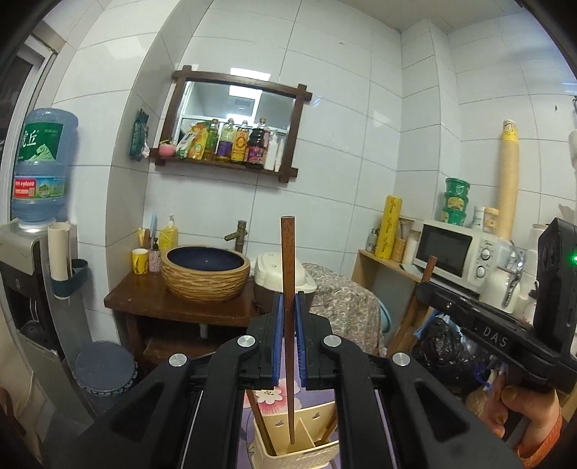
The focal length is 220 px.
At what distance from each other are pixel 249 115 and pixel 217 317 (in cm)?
98.6

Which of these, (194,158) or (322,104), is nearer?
(194,158)

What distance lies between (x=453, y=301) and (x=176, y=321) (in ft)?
3.904

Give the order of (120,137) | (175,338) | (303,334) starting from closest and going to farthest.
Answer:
(303,334)
(120,137)
(175,338)

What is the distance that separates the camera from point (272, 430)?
237 mm

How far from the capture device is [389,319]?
1.099 m

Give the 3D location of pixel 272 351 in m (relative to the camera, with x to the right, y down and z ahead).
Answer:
(-0.006, 0.039, 0.073)

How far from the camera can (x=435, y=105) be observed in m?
0.941

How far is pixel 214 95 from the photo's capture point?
0.949 metres

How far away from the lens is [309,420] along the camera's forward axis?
0.258m

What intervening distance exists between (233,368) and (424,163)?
140.5 cm

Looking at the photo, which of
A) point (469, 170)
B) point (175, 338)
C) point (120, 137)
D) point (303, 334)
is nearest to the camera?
point (303, 334)

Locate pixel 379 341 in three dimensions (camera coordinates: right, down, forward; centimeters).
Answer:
(45.2, 49.7, 96.5)

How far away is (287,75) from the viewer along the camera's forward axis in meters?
1.010

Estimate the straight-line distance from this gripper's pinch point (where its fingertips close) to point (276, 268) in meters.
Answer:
0.643

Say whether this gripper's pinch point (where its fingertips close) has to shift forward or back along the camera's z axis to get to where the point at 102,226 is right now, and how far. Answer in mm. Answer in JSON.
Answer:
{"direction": "forward", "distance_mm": 467}

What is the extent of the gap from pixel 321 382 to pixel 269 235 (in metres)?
1.145

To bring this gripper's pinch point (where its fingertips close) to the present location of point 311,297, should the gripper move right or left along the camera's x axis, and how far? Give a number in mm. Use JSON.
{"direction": "right", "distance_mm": 83}

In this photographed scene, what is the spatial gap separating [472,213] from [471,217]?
31mm

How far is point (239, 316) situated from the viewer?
2.458 feet

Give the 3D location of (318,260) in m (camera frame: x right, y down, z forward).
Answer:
(0.173, 0.108, 1.311)

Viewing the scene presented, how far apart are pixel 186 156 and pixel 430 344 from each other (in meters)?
1.335

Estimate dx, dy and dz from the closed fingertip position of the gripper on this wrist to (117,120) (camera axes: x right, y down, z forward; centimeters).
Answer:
(-62.1, -47.4, 39.3)

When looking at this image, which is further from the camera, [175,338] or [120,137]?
[175,338]

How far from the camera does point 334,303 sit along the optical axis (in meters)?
0.859

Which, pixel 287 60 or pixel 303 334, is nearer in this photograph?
pixel 303 334

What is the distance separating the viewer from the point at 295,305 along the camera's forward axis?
4.14 inches
